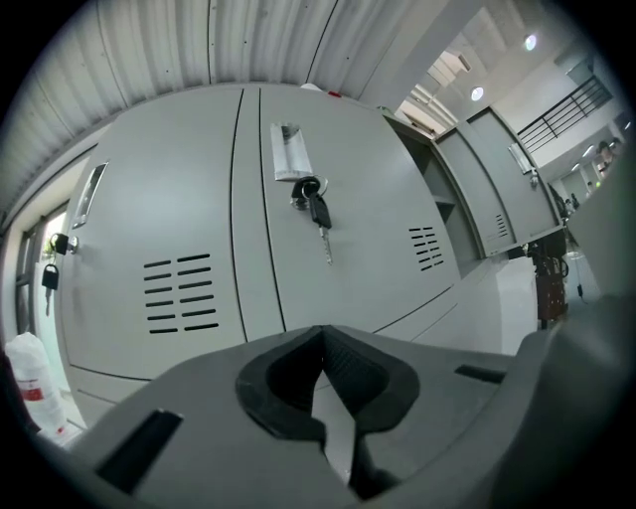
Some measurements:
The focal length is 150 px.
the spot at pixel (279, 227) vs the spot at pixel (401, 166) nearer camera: The spot at pixel (279, 227)
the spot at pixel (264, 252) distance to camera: 118 millimeters
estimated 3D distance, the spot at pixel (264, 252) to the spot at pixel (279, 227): 26 millimeters
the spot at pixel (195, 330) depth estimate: 86 millimeters
